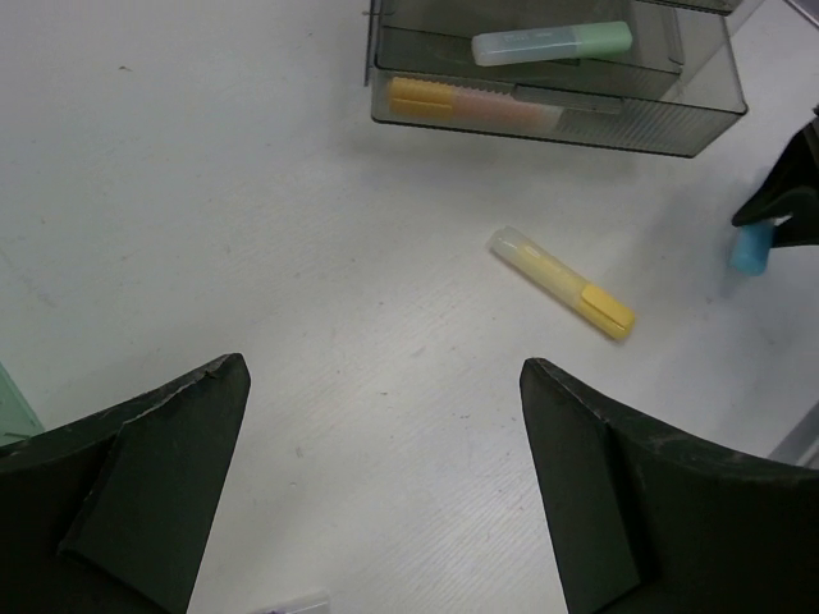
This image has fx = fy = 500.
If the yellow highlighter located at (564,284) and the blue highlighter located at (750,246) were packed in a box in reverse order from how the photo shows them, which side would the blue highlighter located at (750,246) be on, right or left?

left

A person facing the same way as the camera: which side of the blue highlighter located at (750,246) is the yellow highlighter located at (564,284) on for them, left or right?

left

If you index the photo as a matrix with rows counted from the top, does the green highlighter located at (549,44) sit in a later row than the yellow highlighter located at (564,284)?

no

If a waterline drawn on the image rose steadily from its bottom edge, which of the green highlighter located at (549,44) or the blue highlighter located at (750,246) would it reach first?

the blue highlighter

